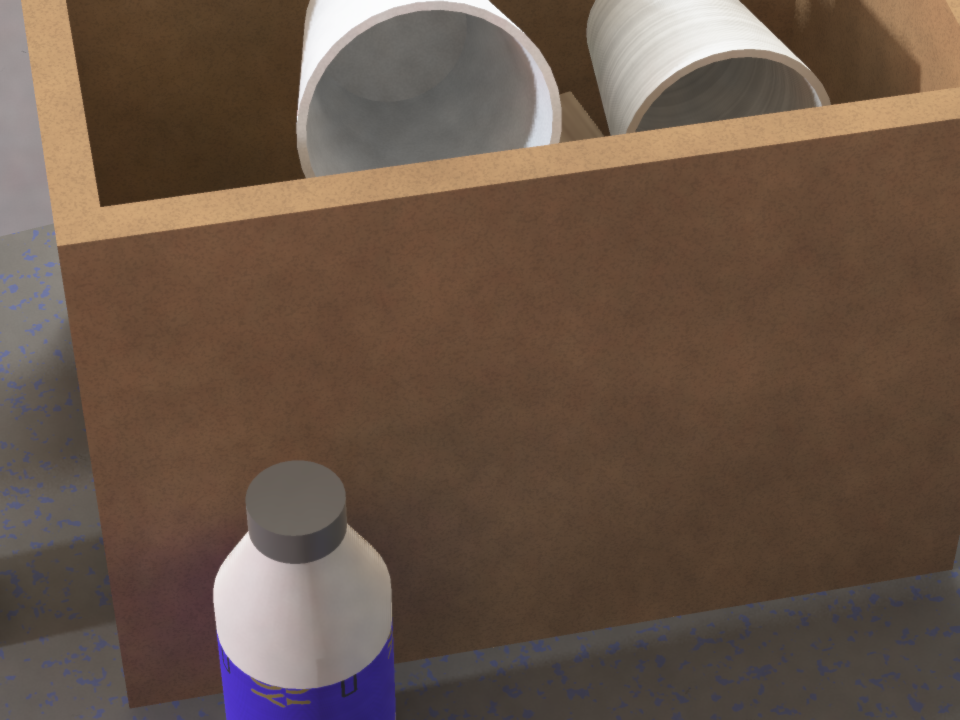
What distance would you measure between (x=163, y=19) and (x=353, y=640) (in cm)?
25.7

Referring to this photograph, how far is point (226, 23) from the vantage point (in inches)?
36.60

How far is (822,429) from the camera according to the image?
868mm

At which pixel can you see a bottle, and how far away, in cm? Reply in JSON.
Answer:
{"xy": [304, 607], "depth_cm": 78.1}

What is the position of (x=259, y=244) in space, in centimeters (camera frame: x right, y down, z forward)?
(-6.4, -3.4, 75.4)

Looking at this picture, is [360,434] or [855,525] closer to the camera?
[360,434]

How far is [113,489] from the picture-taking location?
0.815 metres

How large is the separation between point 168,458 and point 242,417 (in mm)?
28

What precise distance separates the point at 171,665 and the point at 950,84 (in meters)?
0.325

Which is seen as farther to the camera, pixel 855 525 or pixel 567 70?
pixel 567 70

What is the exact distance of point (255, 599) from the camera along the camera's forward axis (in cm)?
78.4

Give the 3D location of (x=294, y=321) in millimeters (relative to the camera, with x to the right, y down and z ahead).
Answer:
(-56, -12, 780)

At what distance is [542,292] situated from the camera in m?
0.793

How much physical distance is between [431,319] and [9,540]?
236 millimetres

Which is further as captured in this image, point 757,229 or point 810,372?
point 810,372

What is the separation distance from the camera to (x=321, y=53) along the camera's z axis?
79.9 centimetres

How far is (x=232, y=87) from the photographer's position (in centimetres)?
95.1

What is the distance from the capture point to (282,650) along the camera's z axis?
78.5 centimetres
